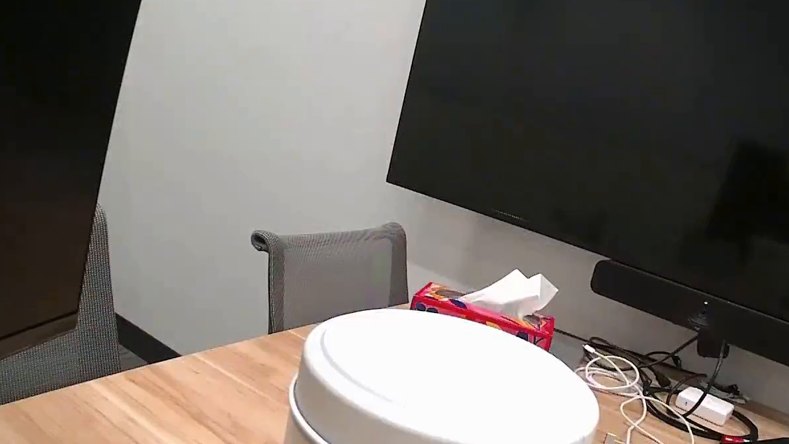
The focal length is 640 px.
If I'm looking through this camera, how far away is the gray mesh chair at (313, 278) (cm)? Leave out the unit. 114.6
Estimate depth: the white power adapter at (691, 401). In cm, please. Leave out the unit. 114.5
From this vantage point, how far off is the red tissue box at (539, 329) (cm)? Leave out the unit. 102.0
